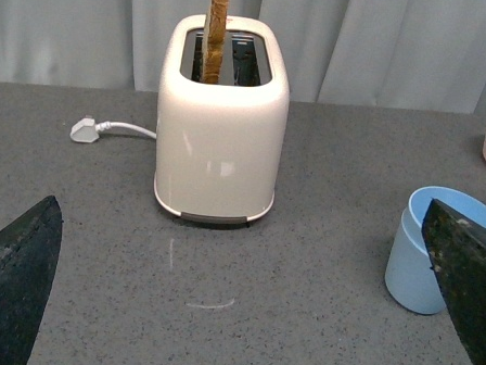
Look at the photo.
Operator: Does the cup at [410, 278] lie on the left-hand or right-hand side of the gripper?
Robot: Should be right.
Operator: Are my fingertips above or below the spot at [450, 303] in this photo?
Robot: In the photo, the fingertips are above the spot at [450, 303].
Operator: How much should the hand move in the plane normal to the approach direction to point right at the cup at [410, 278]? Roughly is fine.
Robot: Go 18 cm right and 24 cm down.
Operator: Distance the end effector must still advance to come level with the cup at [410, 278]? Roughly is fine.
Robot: 19 cm forward.
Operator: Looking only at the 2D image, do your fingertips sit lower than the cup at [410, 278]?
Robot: No.
